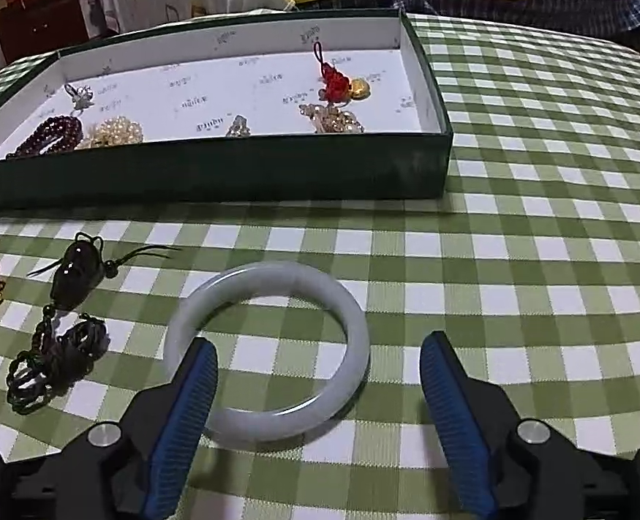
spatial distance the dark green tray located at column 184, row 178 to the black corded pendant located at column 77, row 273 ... 0.07m
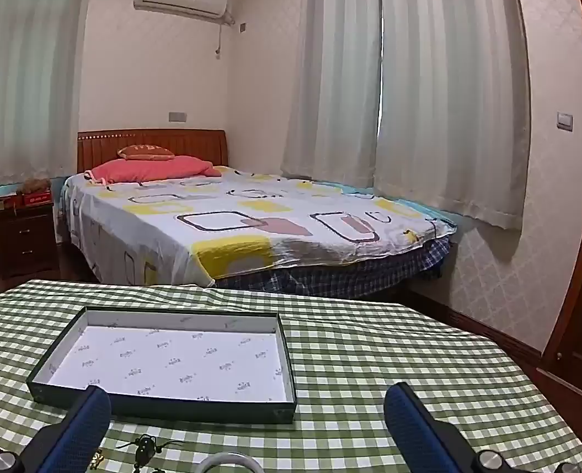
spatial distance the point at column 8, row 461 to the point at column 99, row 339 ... 0.48m
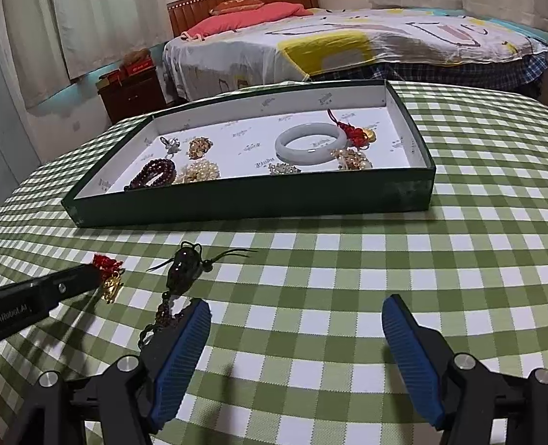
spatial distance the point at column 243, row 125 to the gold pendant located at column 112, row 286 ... 0.25m
